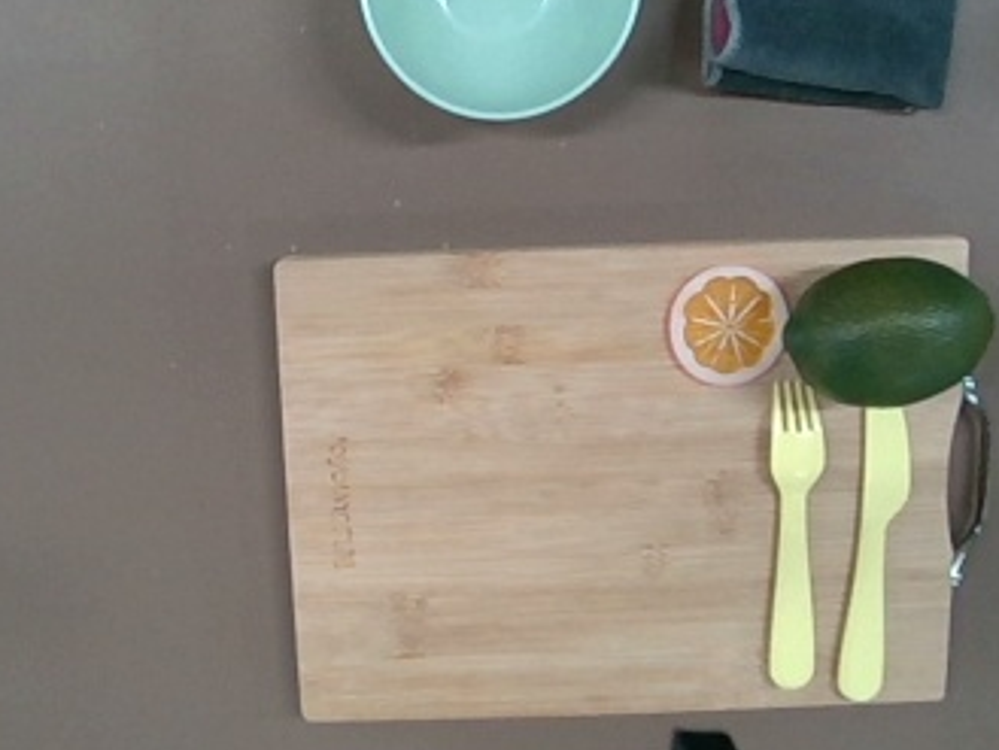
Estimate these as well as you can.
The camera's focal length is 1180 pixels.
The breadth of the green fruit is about 0.085 m.
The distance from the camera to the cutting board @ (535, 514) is 0.577 m.
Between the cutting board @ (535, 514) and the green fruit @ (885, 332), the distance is 0.184 m.
